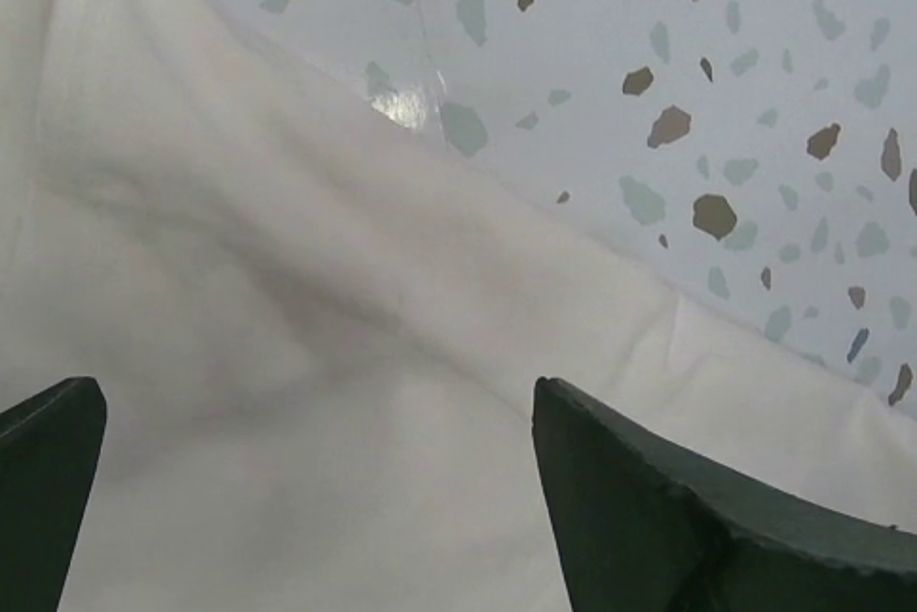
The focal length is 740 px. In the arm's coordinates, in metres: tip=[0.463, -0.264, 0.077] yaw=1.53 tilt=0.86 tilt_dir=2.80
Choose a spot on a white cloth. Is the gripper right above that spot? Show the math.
White cloth: pixel (316, 316)
Going straight down, the gripper lands at: (247, 348)
Gap right in the image ≈ 0.021 m
Gap up in the image ≈ 0.009 m
Image right, in the arm's axes = (cos(yaw), sin(yaw)) = (cos(1.53), sin(1.53)) = (0.041, 0.999)
Image up, in the arm's axes = (-sin(yaw), cos(yaw)) = (-0.999, 0.041)
Move = gap right × image right + gap up × image up = 0.021 × (0.041, 0.999) + 0.009 × (-0.999, 0.041) = (-0.008, 0.021) m
Goal = tip + move = (0.463, -0.264) + (-0.008, 0.021) = (0.455, -0.243) m
Length of the move = √((-0.008)² + 0.021²) = 0.022 m
Lined up (within 0.02 m)? 0.022 ≥ 0.02, so no
